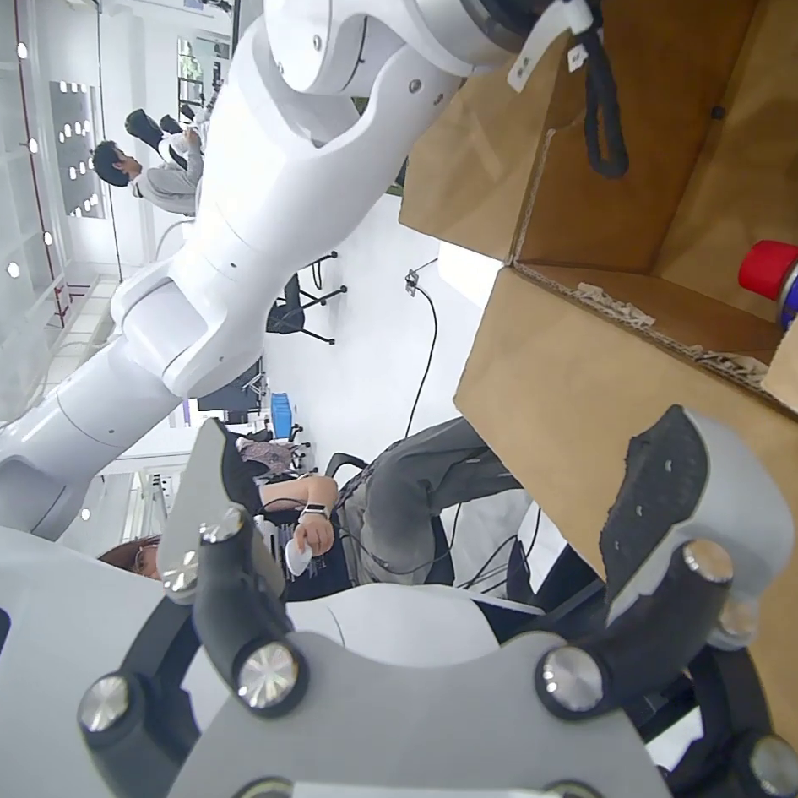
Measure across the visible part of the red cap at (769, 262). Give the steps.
True span: about 3.2 cm
Edges: (753, 291), (782, 242)
Span in the image = sqrt((782 - 753)^2 + (291 - 242)^2) = 57 px
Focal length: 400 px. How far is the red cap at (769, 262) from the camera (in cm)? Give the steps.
Distance = focal length * true span / span in the image = 400 * 3.2 / 57 = 22.5 cm
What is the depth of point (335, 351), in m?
3.447
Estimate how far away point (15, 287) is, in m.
4.575
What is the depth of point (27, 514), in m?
0.346
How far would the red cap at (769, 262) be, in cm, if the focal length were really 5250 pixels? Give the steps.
Distance = focal length * true span / span in the image = 5250 * 3.2 / 57 = 294.7 cm
